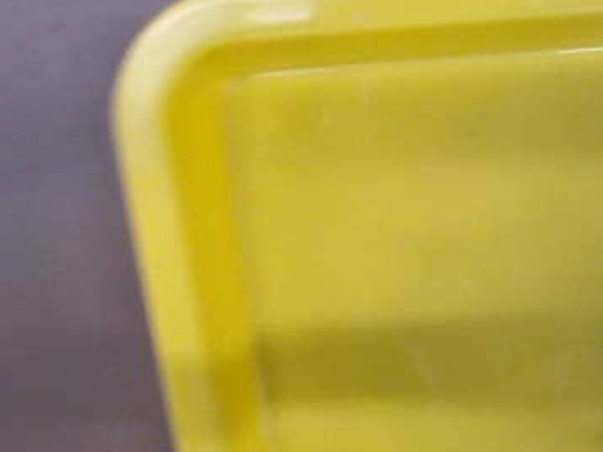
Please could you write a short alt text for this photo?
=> A blurry close-up of the rounded corner of a yellow tray against a grey background.
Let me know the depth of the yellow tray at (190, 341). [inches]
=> ~8.2 inches.
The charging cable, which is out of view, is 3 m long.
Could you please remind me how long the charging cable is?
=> 3 m
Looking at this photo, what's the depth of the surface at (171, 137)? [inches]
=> ~7.6 inches.
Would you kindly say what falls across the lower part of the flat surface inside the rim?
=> A darker band, like a shadow.
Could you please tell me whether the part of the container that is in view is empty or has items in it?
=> The part in view is empty.
